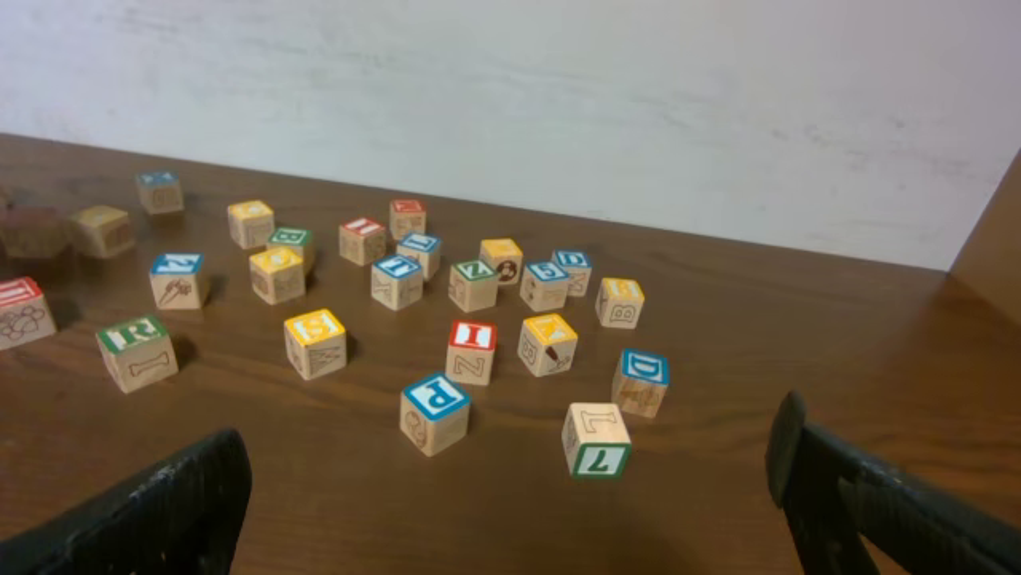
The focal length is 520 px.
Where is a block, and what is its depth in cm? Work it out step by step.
Position in the image: (434, 400)
Opposite edges: (408, 386), (459, 438)
Size in the image = sqrt((459 - 408)**2 + (438 - 386)**2) = 73 px
Physical size ~ 4.3 cm
Depth = focal length * physical size / size in the image = 520 * 4.3 / 73 = 30.6 cm
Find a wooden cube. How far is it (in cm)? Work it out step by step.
Position in the image: (136, 345)
Opposite edges: (127, 321), (148, 383)
Size in the image = sqrt((148 - 127)**2 + (383 - 321)**2) = 65 px
Physical size ~ 3.9 cm
Depth = focal length * physical size / size in the image = 520 * 3.9 / 65 = 31.2 cm
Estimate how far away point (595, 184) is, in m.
0.604
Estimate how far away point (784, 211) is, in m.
0.614
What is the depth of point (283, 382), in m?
0.330
